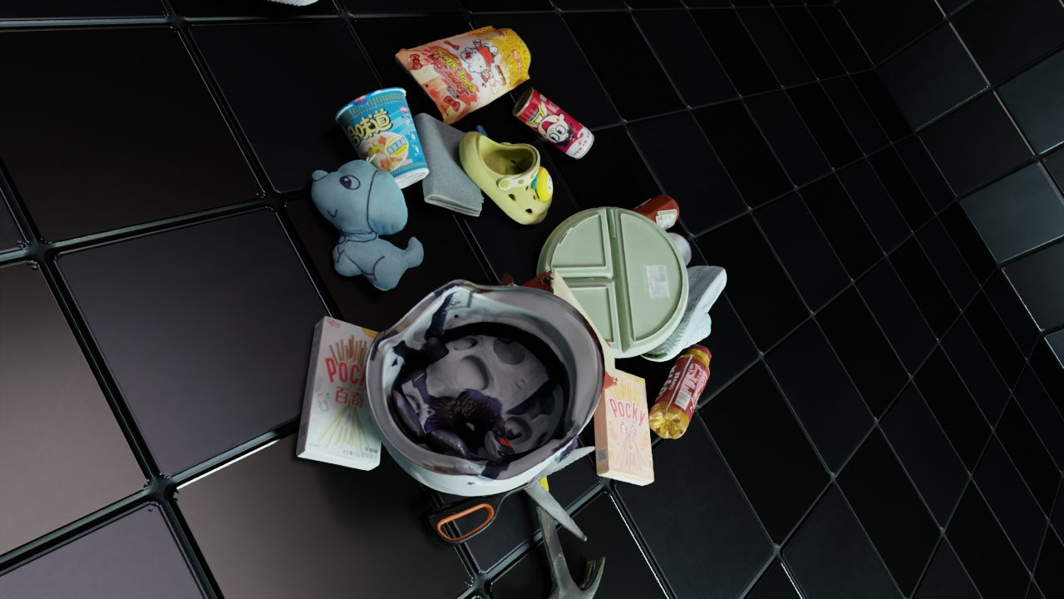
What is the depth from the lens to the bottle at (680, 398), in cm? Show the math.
Edge pixels: (705, 346), (659, 437)
Physical size parallel to the image plane ≈ 15.5 cm
Size in pixels = √((705 - 659)² + (437 - 346)²) = 102 px
Focal length ≈ 760 px
Distance from the camera = focal length × physical size / size in pixels = 760 × 15.5 / 102 = 115.5 cm
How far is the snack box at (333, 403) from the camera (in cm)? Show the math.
Edge pixels: (357, 325), (336, 464)
Physical size parallel to the image plane ≈ 15.3 cm
Size in pixels = √((357 - 336)² + (464 - 325)²) = 141 px
Distance from the camera = focal length × physical size / size in pixels = 760 × 15.3 / 141 = 82.5 cm
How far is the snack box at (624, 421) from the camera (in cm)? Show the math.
Edge pixels: (617, 370), (626, 482)
Physical size parallel to the image plane ≈ 15.8 cm
Size in pixels = √((626 - 617)² + (482 - 370)²) = 112 px
Distance from the camera = focal length × physical size / size in pixels = 760 × 15.8 / 112 = 107.2 cm
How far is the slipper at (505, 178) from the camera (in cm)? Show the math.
Edge pixels: (465, 133), (547, 213)
Physical size parallel to the image plane ≈ 16.4 cm
Size in pixels = √((547 - 465)² + (213 - 133)²) = 115 px
Distance from the camera = focal length × physical size / size in pixels = 760 × 16.4 / 115 = 108.4 cm
